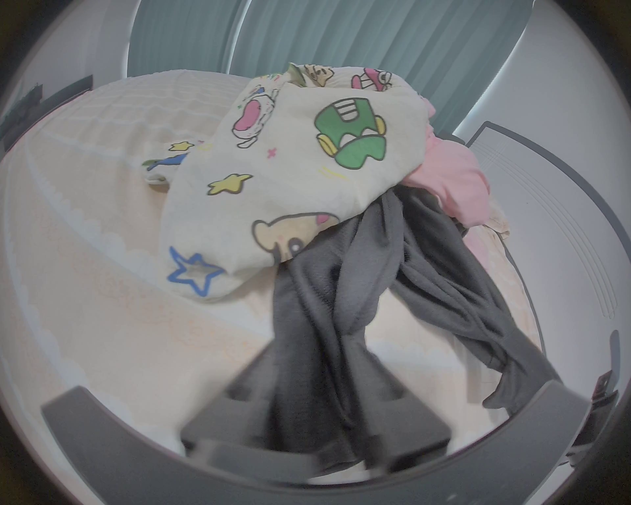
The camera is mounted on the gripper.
Q: Work out how far the spot at pixel (377, 155) is from the camera's viewpoint.
A: ~9.4 cm
Q: In this photo, does the spot at pixel (369, 148) lie less than 5 cm from the point the shot was taken from? Yes or no?
A: no
Q: How far is the spot at pixel (369, 148) away from the spot at pixel (445, 147)?
A: ~8.0 cm
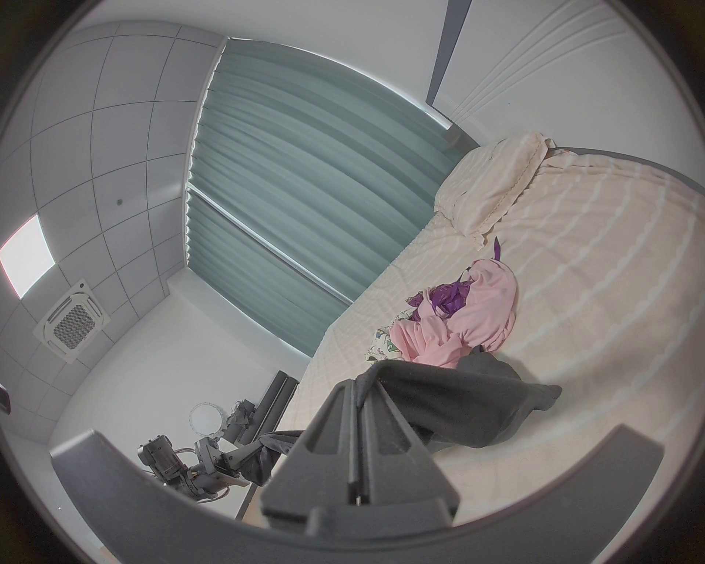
Q: Work out how far the spot at pixel (206, 268) is from the camera's viewpoint.
A: ~258.7 cm
Q: In this photo, does the spot at pixel (239, 210) lie less than 400 cm from the point the shot was taken from? Yes or no?
A: yes
Q: How far is the spot at pixel (275, 268) away from the spot at pixel (229, 415)?
A: ~225.0 cm
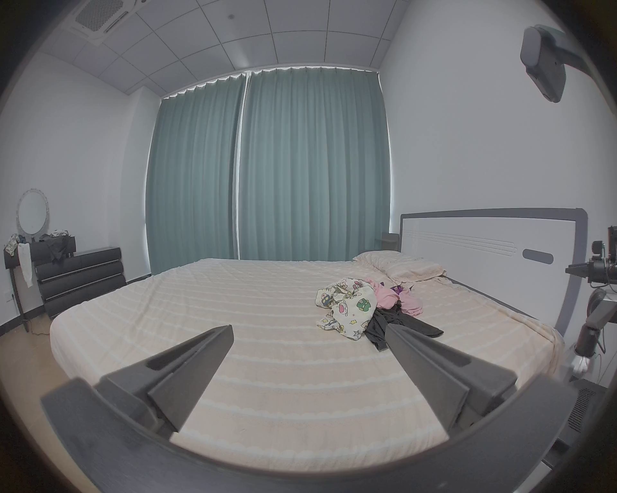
Q: Work out how far the spot at pixel (322, 104) is from the camera's viewpoint.
A: ~163.7 cm
Q: In this photo, does the spot at pixel (325, 335) lie less than 81 cm from the point the shot was taken from? Yes or no?
A: yes
Q: How far is the spot at pixel (417, 247) away from the spot at pixel (386, 367)?
A: ~117.5 cm
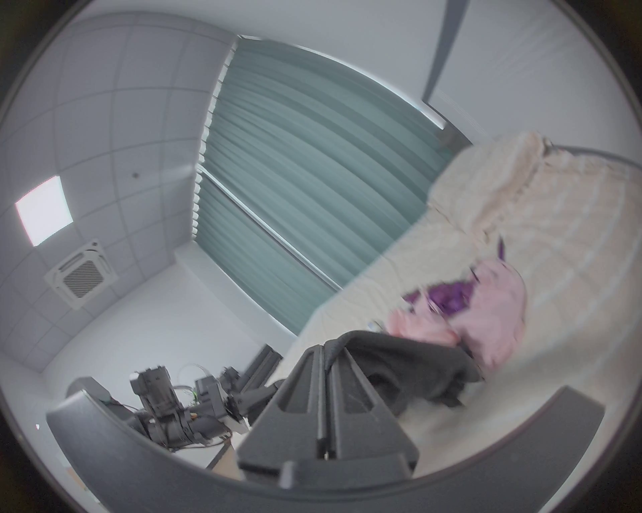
Q: Work out how far the spot at pixel (187, 130) is from the camera's viewpoint.
A: ~146.9 cm
Q: In this photo, does the spot at pixel (202, 125) lie less than 400 cm from the point the shot was taken from? Yes or no?
A: yes
Q: How far is the spot at pixel (188, 183) away from the spot at pixel (383, 225)?
A: ~273.8 cm
